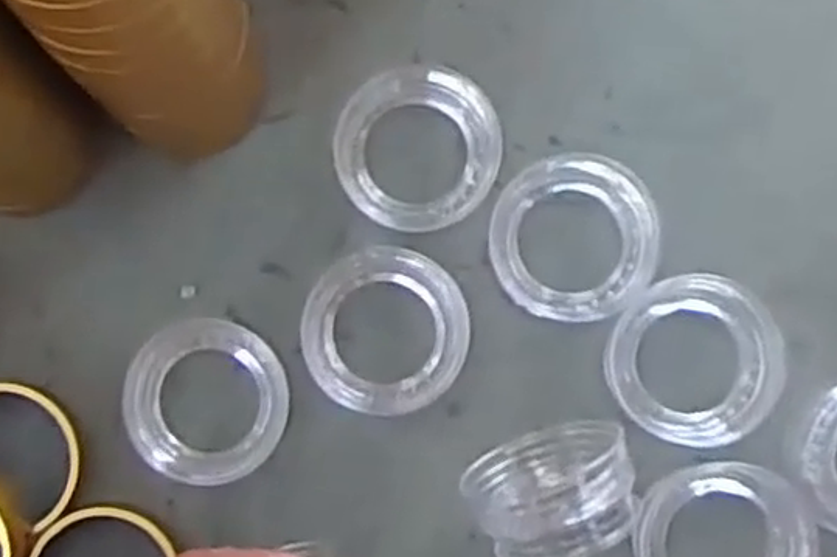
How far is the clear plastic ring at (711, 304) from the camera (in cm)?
43.7
